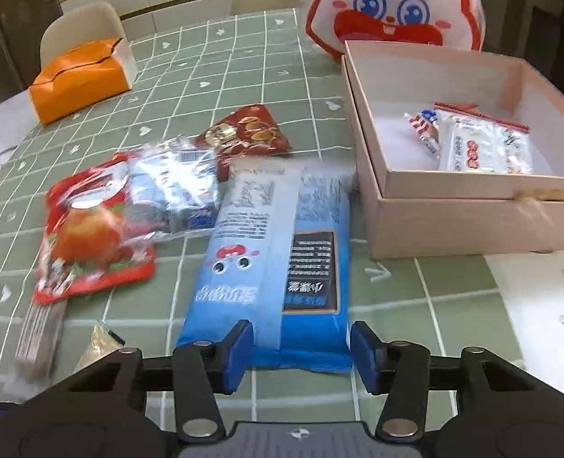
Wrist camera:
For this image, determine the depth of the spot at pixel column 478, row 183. 0.153 m
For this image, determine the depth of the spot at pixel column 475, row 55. 0.274 m
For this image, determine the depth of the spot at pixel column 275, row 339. 0.161 m
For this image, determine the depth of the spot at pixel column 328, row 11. 0.331 m
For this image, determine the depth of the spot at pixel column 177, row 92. 0.394 m
